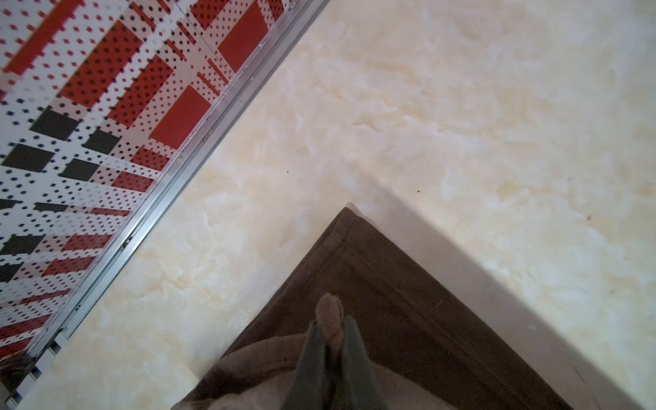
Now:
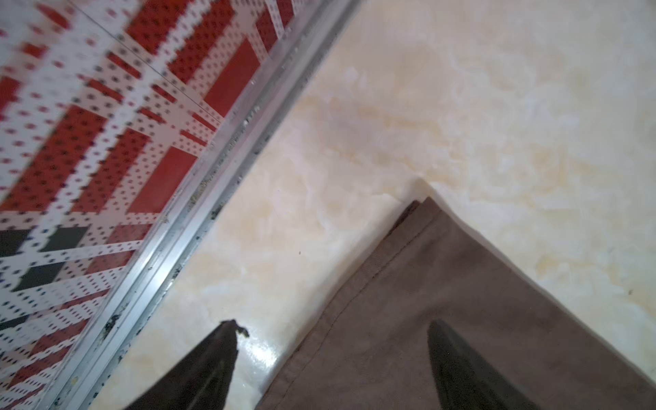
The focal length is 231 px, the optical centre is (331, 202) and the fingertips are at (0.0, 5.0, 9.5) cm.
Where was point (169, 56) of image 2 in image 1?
[193, 0]
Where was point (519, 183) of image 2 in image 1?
[484, 118]
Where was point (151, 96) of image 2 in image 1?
[176, 32]
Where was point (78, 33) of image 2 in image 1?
out of view
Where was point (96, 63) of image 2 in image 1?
out of view
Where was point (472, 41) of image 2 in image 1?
out of view
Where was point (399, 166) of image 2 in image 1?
[377, 102]
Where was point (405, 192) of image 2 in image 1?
[381, 125]
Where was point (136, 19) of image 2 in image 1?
out of view
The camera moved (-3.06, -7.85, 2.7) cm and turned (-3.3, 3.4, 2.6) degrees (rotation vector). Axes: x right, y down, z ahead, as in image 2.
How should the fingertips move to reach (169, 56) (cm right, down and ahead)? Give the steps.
In image 1: (193, 0)
Lens distortion: small, but non-square pixels can throw off triangulation
Depth by eye ≈ 16.0 cm
Right of the camera ≈ -11.3 cm
Down from the camera ≈ -9.6 cm
From the fingertips = (right, down, depth) - fingertips = (-11.3, -9.6, 16.0) - (0.0, 5.0, 9.5) = (-11.3, -14.6, 6.5) cm
Between the fingers? no
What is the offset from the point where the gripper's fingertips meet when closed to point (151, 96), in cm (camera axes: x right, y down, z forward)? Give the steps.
In image 1: (176, 32)
Lens distortion: small, but non-square pixels can throw off triangulation
Depth by eye ≈ 16.5 cm
Right of the camera ≈ -12.9 cm
Down from the camera ≈ -7.1 cm
From the fingertips = (right, down, depth) - fingertips = (-12.9, -7.1, 16.5) - (0.0, 5.0, 9.5) = (-12.9, -12.1, 7.0) cm
Between the fingers? no
